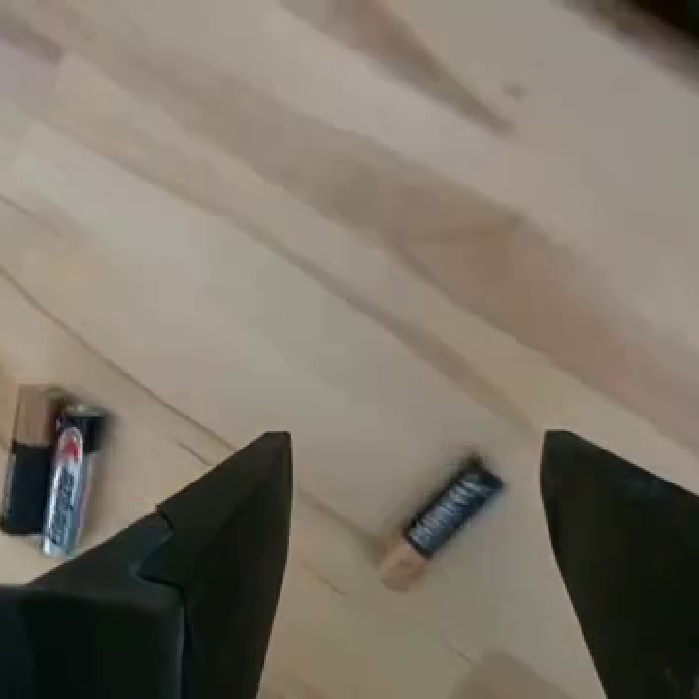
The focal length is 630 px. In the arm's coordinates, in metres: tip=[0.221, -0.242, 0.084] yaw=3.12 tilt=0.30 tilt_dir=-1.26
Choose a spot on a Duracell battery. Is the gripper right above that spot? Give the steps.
Duracell battery: pixel (476, 484)
Spot straight below the gripper: (417, 392)
Error right in the image ≈ 0.019 m
Error up in the image ≈ -0.028 m
Image right, in the arm's axes = (cos(yaw), sin(yaw)) = (cos(3.12), sin(3.12)) = (-1.000, 0.022)
Image up, in the arm's axes = (-sin(yaw), cos(yaw)) = (-0.022, -1.000)
Move = error right × image right + error up × image up = 0.019 × (-1.000, 0.022) + (-0.028) × (-0.022, -1.000) = (-0.018, 0.028) m
Goal = tip + move = (0.221, -0.242) + (-0.018, 0.028) = (0.203, -0.214) m
Length of the move = √((-0.018)² + 0.028²) = 0.033 m
Lined up (within 0.02 m)? 0.033 ≥ 0.02, so no
